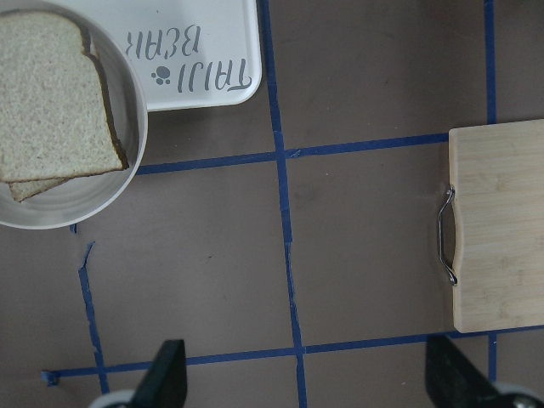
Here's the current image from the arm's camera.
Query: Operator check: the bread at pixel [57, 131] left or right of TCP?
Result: left
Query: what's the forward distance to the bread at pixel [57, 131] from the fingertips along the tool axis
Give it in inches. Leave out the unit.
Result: 6.0
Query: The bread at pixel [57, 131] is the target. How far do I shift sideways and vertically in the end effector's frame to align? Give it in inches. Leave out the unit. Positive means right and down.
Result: [-7.0, -3.8]
